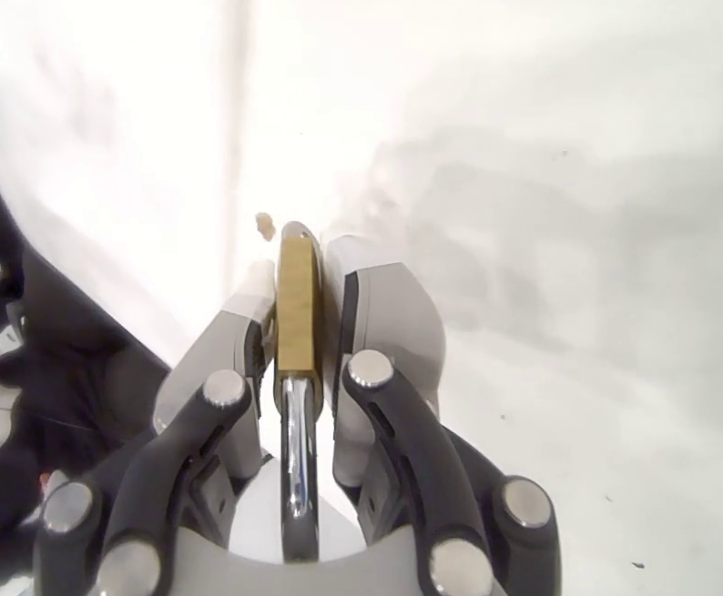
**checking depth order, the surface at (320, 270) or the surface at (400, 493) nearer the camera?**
the surface at (400, 493)

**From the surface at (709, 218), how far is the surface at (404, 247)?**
about 73 mm

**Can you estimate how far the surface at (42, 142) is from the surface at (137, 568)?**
about 305 mm

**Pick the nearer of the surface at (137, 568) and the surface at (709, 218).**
the surface at (137, 568)

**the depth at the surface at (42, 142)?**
about 257 mm

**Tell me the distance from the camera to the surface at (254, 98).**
about 134 mm

